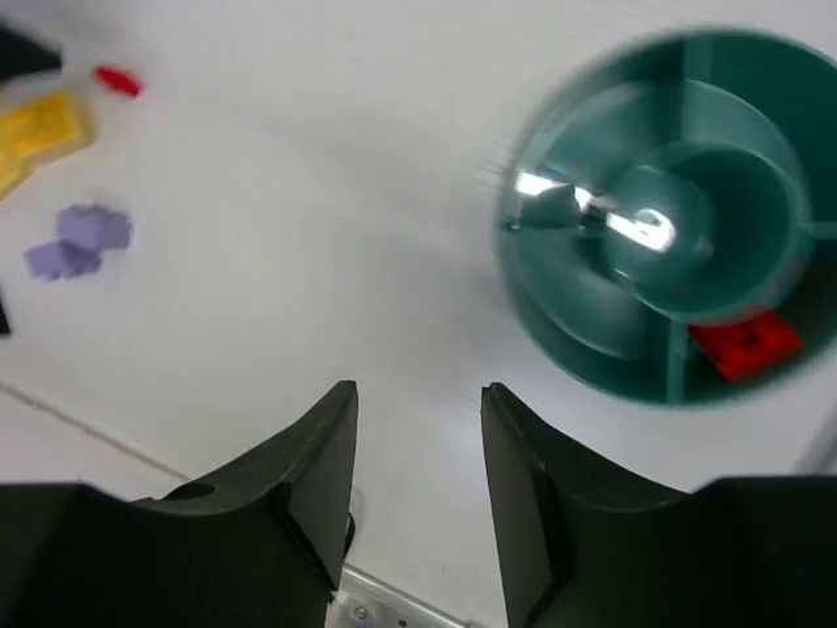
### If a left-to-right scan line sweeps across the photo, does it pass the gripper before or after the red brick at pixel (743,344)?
before

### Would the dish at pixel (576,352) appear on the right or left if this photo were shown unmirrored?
right

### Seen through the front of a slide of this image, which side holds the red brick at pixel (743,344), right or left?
right

